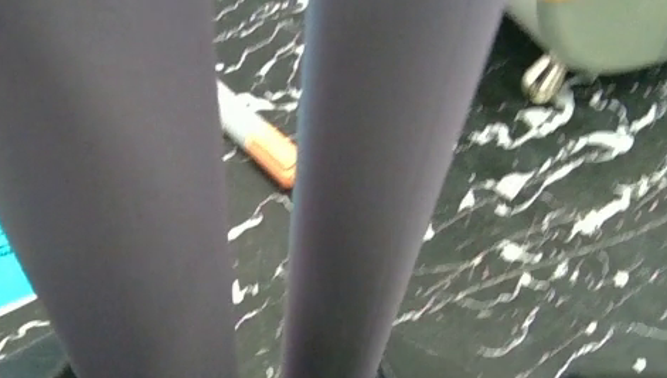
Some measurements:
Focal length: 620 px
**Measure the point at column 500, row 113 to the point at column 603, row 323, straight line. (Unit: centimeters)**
15.4 centimetres

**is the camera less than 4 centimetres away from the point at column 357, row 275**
No

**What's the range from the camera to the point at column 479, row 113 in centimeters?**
42.1 centimetres

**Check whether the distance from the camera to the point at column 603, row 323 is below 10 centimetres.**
No

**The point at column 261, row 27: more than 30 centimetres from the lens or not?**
Yes

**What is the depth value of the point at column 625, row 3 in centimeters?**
35.8 centimetres

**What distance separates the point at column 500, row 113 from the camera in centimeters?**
41.9 centimetres

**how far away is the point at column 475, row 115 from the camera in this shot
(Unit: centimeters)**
42.0 centimetres

